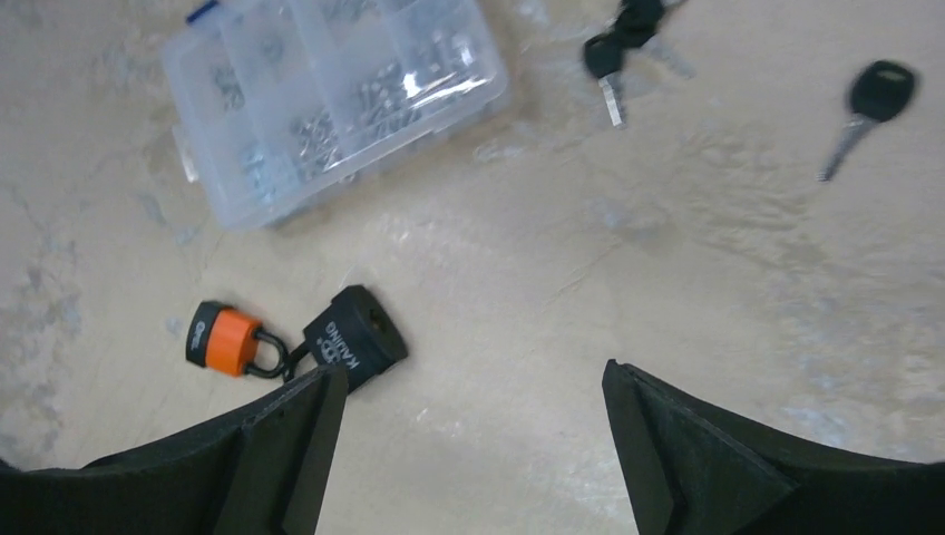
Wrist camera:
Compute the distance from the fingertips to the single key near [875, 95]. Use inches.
9.7 inches

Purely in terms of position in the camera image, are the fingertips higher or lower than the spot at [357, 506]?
higher

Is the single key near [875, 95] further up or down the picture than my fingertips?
up

